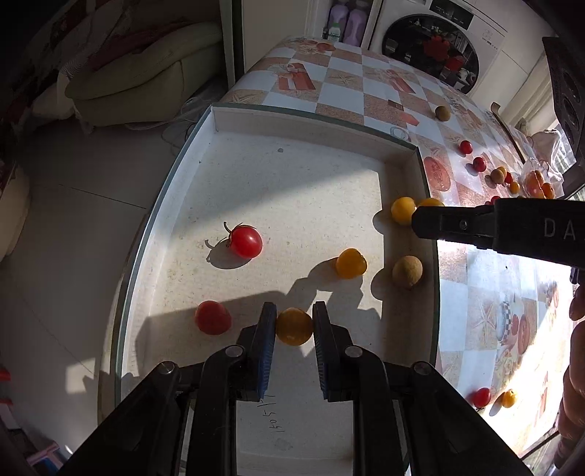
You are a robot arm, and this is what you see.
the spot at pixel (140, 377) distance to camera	120 mm
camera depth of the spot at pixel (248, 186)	181 mm
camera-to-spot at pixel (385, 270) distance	169 mm
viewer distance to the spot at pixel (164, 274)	150 mm
